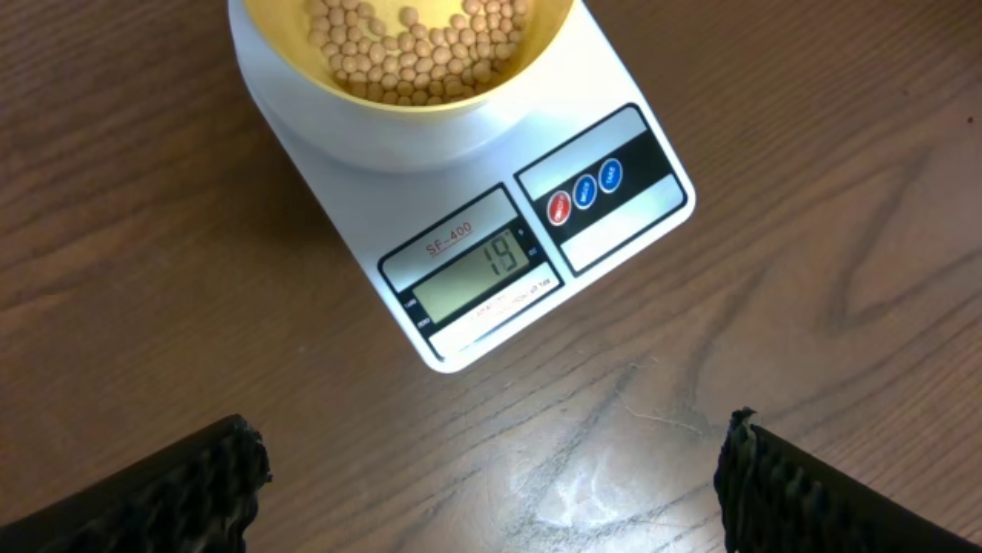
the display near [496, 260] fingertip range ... 5.4 inches
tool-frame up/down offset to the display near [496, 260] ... down 0.8 inches
